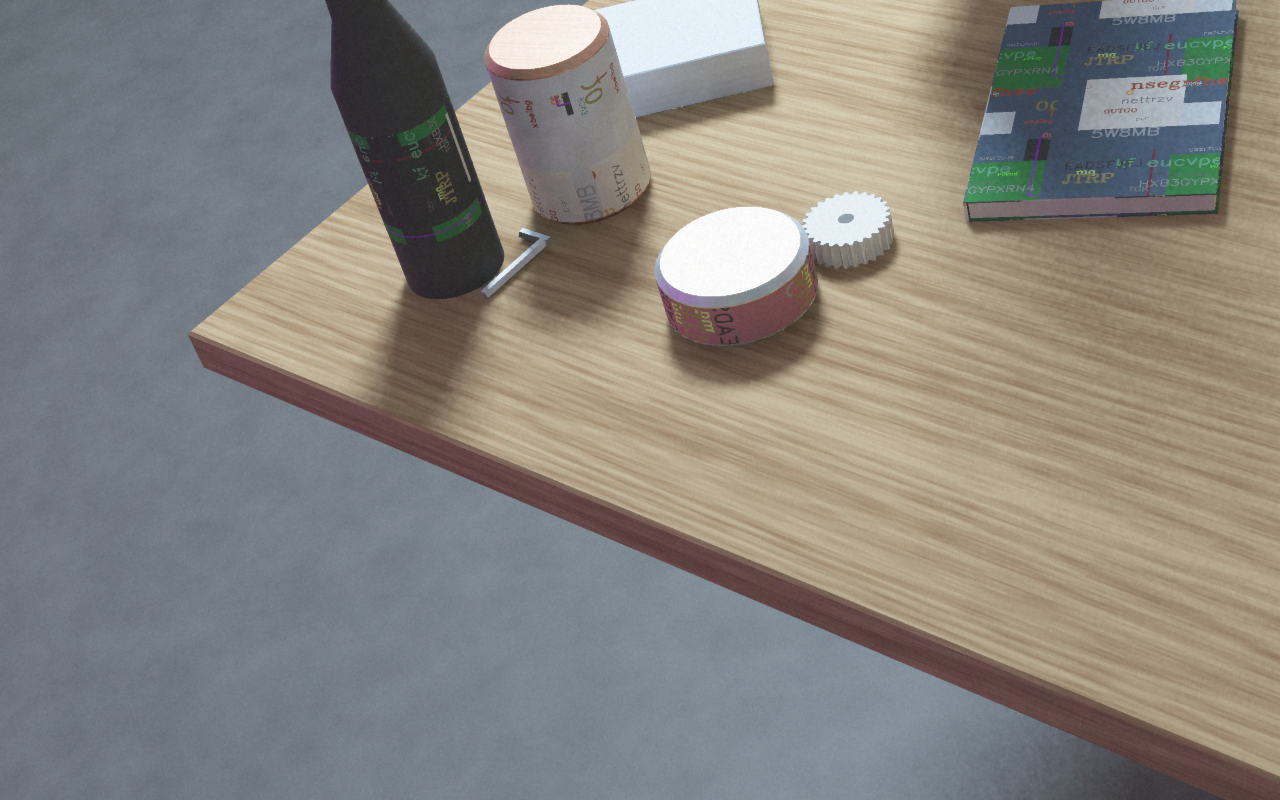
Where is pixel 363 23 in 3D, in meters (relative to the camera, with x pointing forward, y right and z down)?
(1.115, -0.147, -0.200)

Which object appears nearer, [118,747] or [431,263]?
[431,263]

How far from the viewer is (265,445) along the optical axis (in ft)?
7.578

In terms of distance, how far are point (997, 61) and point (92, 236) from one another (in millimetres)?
1751

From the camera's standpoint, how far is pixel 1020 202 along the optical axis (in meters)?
1.139

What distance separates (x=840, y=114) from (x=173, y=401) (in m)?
1.336

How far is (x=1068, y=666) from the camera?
90.4cm

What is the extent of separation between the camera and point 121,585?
2.190 m

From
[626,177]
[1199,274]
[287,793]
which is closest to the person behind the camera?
[1199,274]

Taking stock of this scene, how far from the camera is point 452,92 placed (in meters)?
2.785

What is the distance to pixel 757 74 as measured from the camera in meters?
1.298

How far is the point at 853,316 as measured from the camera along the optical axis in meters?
1.117

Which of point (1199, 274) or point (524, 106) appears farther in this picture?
point (524, 106)

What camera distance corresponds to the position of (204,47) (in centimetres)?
305.0

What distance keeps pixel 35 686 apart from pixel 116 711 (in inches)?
4.38

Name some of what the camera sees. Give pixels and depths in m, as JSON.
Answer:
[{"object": "box", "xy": [688, 50], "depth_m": 1.299}, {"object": "gear", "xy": [849, 229], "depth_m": 1.148}]

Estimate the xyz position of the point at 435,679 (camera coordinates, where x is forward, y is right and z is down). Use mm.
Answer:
(1978, -193, 264)

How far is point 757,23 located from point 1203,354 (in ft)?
1.317
